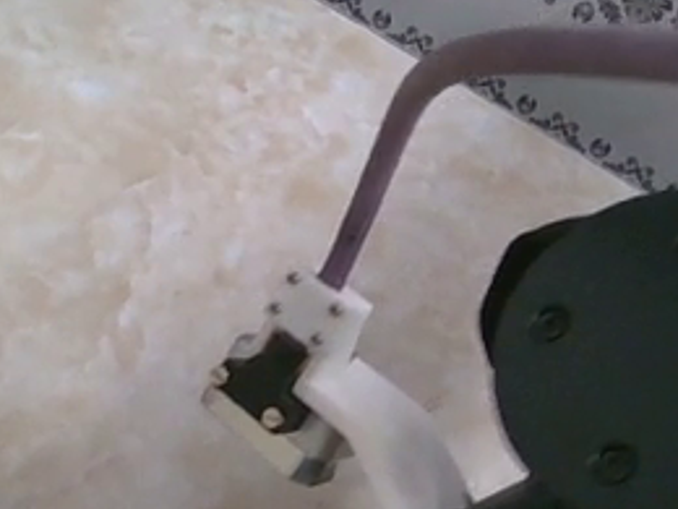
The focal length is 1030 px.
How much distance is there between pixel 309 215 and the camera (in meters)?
0.539

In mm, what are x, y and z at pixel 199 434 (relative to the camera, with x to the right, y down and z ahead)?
(-59, 76, 427)

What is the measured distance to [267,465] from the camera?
0.428 m

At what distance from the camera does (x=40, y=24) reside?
1.862ft

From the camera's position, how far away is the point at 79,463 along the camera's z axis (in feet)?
1.309

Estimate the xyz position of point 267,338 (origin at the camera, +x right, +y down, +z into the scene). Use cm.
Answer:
(-1.9, 2.2, 26.7)

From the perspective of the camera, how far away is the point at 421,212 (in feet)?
1.872

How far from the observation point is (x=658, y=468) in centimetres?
15.5

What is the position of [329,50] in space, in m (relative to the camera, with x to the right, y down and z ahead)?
(-0.007, -0.124, 0.644)

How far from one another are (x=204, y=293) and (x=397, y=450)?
24.2cm

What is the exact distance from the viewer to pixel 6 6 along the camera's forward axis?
57.0cm

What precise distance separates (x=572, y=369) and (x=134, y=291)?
32.6 centimetres

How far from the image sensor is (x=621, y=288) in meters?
0.169

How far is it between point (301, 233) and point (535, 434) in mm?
367

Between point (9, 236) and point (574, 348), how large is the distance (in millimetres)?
350

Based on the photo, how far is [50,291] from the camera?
1.479ft
